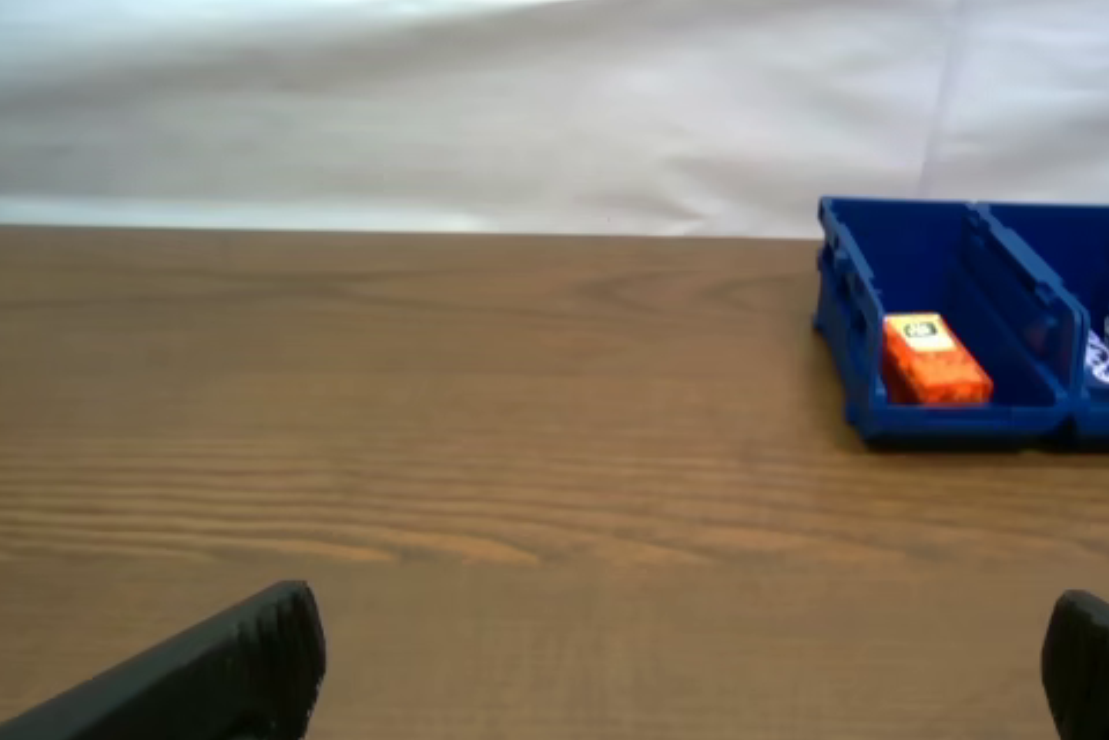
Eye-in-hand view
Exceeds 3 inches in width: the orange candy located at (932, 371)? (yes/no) no
